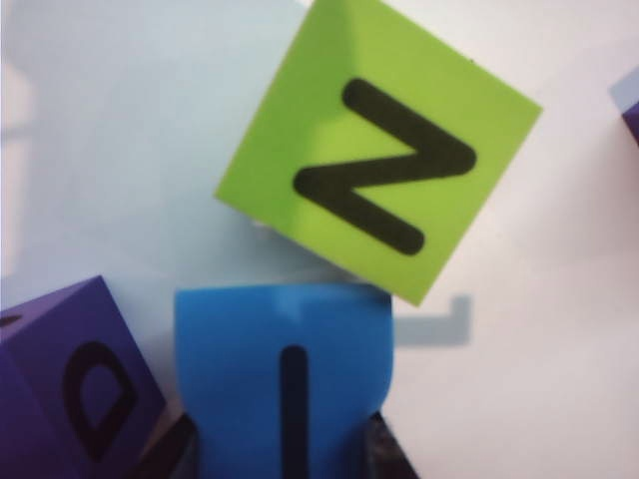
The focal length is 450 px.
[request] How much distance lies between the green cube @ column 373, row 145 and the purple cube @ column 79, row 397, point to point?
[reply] About 0.092 m apart.
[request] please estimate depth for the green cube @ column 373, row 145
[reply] About 0.085 m from the camera.
